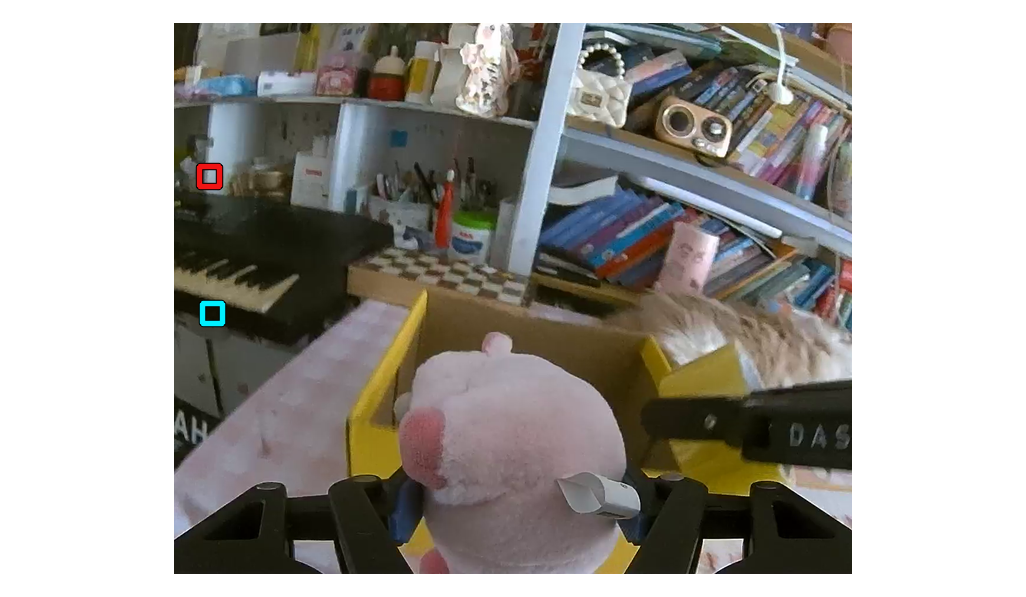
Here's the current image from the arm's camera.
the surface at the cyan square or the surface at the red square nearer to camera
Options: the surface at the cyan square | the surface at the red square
the surface at the cyan square
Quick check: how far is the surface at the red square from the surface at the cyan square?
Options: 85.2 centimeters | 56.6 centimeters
56.6 centimeters
